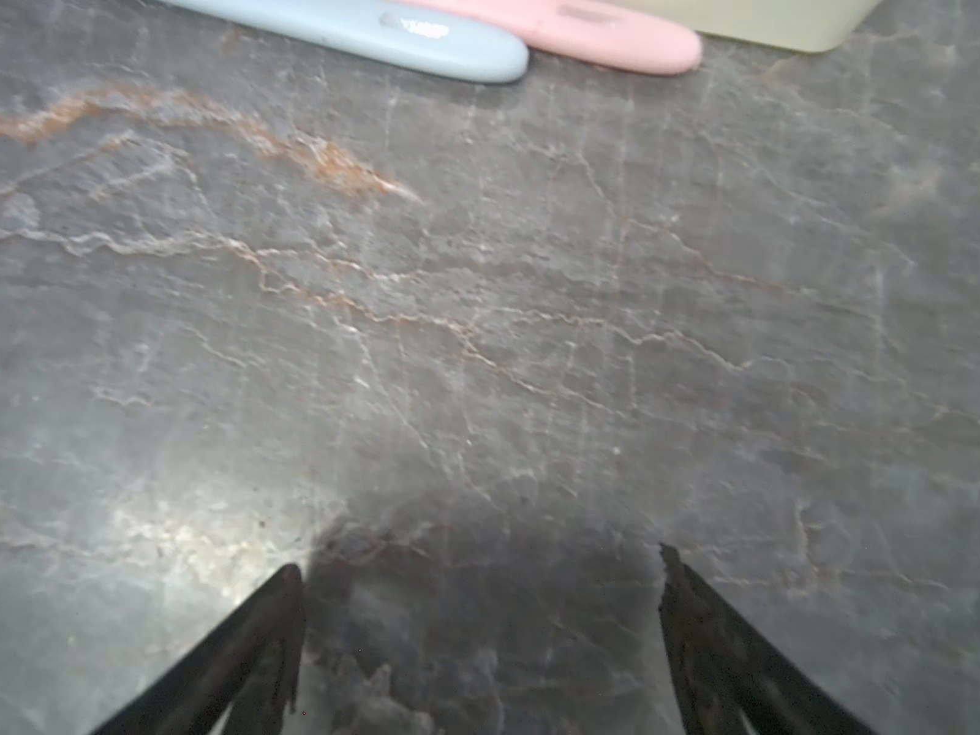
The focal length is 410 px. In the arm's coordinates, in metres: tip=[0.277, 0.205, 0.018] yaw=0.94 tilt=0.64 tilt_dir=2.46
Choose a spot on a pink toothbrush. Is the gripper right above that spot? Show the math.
Pink toothbrush: at (594, 32)
Spot straight below the gripper: (482, 582)
Offset right in the picture ≈ 0.030 m
Offset up in the picture ≈ 0.137 m
Picture right, in the arm's axes = (cos(yaw), sin(yaw)) = (cos(0.94), sin(0.94)) = (0.590, 0.808)
Picture up, in the arm's axes = (-sin(yaw), cos(yaw)) = (-0.808, 0.590)
Move = offset right · picture right + offset up · picture up = 0.030 · (0.590, 0.808) + 0.137 · (-0.808, 0.590) = (-0.093, 0.105) m
Goal = tip + move = (0.277, 0.205) + (-0.093, 0.105) = (0.184, 0.310) m
Length of the move = √((-0.093)² + 0.105²) = 0.140 m
Lined up (within 0.02 m)? 0.140 ≥ 0.02, so no
